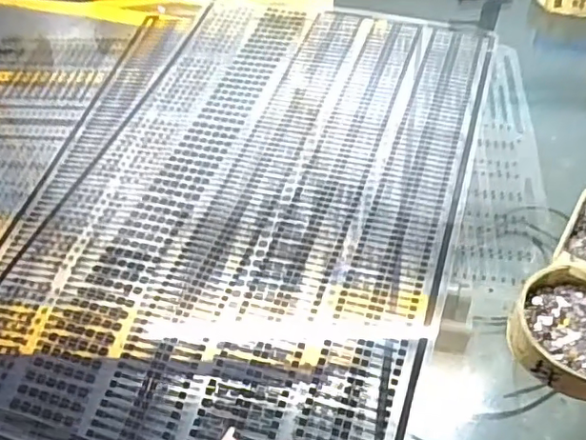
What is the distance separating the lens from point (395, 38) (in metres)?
0.56

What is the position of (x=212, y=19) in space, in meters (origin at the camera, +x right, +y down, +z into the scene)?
(-0.087, -0.203, 0.601)

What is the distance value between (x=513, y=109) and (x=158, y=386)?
37.8 cm

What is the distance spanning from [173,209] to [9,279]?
0.13 metres

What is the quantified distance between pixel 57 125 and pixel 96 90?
5.6 centimetres

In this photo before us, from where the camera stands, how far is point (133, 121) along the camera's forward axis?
19.34 inches

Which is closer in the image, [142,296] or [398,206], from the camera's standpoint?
[142,296]

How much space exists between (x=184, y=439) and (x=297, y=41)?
16.03 inches

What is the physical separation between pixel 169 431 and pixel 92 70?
39.6 centimetres

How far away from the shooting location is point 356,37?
56.3 centimetres

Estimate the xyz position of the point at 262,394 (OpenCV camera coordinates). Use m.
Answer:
(-0.018, 0.103, 0.304)

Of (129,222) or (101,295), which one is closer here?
(101,295)

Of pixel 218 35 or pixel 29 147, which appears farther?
pixel 218 35

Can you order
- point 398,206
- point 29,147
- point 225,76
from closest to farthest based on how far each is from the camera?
point 398,206 → point 29,147 → point 225,76

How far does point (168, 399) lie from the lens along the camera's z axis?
30.5 cm

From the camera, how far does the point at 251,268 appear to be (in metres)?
0.36

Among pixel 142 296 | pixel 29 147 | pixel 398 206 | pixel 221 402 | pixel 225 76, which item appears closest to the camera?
pixel 221 402

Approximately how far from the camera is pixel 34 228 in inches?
15.90

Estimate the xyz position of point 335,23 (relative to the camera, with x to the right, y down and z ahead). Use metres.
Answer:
(0.041, -0.192, 0.586)

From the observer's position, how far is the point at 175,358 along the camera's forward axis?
12.53 inches

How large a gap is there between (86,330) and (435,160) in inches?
11.32

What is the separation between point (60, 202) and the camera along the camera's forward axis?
422 millimetres

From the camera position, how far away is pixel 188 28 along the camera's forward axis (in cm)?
59.8
